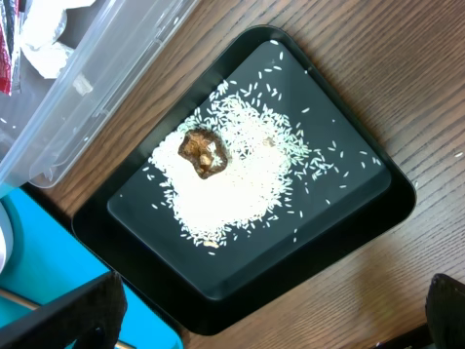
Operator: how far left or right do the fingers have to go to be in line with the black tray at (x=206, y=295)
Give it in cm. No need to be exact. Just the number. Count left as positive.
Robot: 8
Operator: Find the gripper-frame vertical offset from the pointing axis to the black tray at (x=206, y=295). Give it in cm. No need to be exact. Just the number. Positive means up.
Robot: -21
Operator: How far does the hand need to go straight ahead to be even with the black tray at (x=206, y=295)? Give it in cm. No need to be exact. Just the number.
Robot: 20
